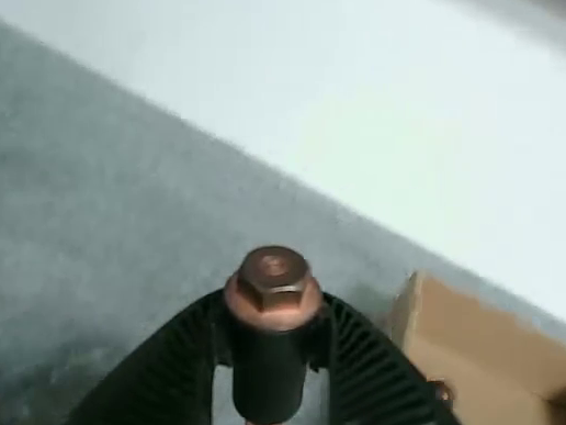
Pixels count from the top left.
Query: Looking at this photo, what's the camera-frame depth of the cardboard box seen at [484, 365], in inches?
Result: 13.6 inches
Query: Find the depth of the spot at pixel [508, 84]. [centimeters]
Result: 40.1 centimeters
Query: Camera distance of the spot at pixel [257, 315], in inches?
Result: 4.3 inches
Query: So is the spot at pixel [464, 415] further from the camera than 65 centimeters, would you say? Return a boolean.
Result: false
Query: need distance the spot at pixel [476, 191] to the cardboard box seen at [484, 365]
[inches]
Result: 6.4 inches
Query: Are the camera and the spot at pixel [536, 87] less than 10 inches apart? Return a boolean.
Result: false
